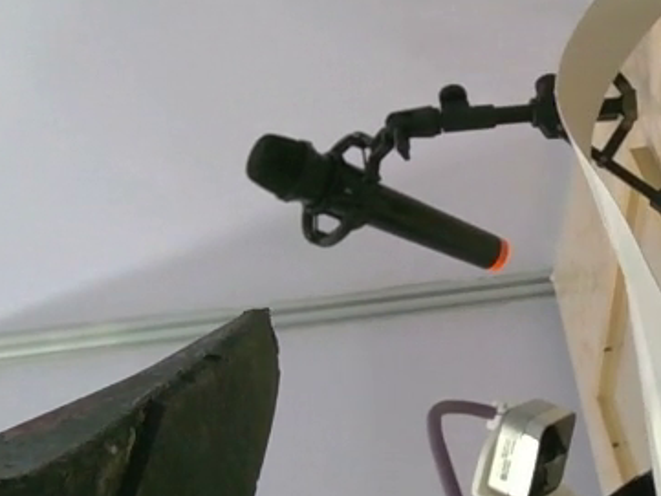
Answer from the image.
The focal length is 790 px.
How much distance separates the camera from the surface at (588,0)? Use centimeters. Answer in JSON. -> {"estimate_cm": 69.0}
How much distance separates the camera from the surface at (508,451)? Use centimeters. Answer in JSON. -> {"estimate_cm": 37.1}
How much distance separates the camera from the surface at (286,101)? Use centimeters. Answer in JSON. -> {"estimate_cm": 80.0}
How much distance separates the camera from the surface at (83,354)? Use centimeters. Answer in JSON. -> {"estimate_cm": 117.0}
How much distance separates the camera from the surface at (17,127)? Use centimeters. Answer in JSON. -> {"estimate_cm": 83.0}
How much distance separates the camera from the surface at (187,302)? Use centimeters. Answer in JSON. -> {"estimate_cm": 112.3}
